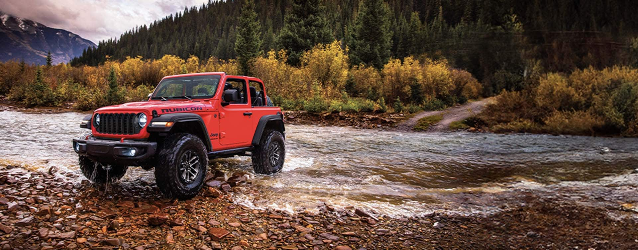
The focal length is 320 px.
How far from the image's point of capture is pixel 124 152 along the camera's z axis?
15.7 feet

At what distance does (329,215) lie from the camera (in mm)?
5020

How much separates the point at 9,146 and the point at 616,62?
85.8 feet

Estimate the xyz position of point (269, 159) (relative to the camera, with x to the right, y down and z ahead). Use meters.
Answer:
(-1.14, 0.80, 7.50)

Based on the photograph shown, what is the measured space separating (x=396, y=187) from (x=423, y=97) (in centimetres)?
2137

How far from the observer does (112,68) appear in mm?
25266

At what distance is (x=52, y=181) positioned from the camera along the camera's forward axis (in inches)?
240

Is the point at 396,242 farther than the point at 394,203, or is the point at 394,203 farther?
the point at 394,203

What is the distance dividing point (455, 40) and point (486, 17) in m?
19.9

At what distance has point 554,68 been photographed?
57.9ft

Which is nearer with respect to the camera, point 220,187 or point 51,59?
point 220,187

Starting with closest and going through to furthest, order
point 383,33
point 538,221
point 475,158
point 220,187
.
point 538,221
point 220,187
point 475,158
point 383,33

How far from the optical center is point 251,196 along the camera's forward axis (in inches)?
230

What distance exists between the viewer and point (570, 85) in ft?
56.6

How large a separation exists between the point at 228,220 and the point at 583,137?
59.9ft

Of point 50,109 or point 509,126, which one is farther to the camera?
point 50,109

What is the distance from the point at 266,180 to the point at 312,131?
10.8 m

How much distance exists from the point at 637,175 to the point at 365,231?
30.3 feet

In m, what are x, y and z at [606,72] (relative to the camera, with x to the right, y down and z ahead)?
(14.67, -2.70, 16.48)

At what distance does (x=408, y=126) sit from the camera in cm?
2047

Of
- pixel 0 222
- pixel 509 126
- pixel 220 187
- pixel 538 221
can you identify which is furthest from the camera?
pixel 509 126

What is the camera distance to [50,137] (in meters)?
12.3

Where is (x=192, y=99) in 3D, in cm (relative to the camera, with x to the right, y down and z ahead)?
(-243, -50, 623)
